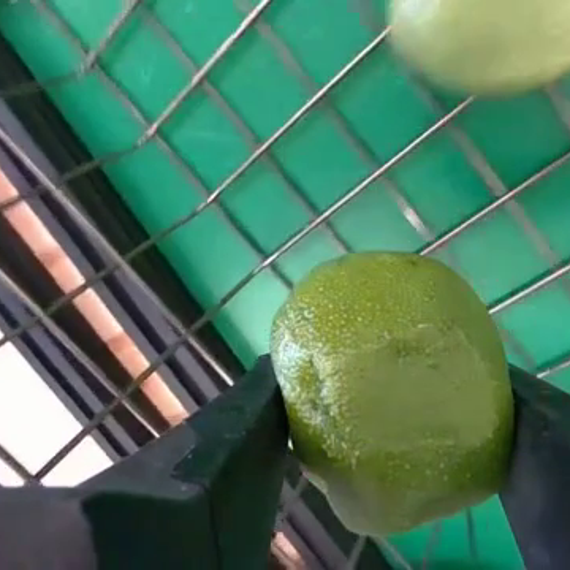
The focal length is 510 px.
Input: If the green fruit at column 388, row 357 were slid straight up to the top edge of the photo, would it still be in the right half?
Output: yes
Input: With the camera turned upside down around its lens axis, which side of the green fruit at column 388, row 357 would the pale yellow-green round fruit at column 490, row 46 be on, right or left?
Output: left
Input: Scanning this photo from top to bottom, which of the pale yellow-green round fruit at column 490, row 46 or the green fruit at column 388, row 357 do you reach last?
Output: the green fruit
